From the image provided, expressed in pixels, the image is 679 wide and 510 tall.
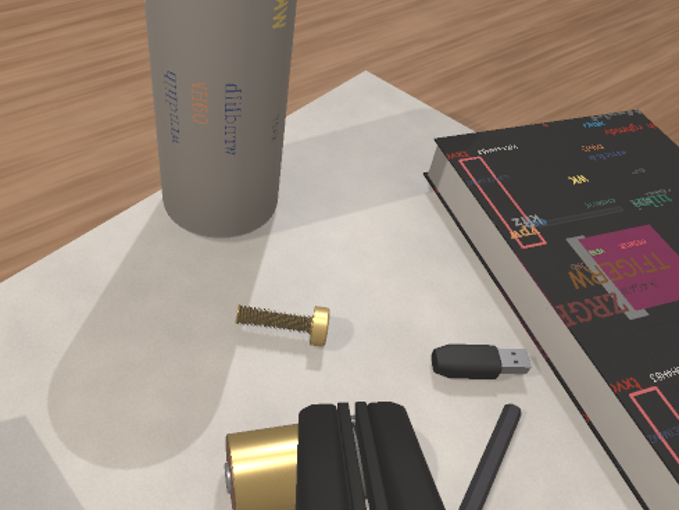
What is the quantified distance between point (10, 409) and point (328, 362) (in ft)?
0.375

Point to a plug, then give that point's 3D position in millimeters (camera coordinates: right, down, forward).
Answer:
(478, 362), at (52, 40, 240)

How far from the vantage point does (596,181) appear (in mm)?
300

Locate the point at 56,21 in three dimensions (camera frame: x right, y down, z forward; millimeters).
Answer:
(-177, -146, 375)

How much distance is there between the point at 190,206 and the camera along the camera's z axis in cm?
25.7

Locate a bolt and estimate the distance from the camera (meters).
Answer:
[289, 323], 0.240 meters

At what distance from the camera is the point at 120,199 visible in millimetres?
285

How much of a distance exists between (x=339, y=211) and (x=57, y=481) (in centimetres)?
16.3

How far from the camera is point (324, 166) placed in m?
0.316

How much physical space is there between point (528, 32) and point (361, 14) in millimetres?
118

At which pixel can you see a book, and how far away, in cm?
(618, 292), 25.5 cm

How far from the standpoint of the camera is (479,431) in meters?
0.233

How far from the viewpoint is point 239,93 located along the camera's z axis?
8.47 inches

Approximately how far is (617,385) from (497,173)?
0.110 m

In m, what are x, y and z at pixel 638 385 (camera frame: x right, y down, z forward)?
(0.104, 0.045, 0.228)

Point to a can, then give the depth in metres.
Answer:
[220, 52], 0.201 metres

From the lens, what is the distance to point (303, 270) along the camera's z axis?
270 millimetres

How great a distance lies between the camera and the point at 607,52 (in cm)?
43.8
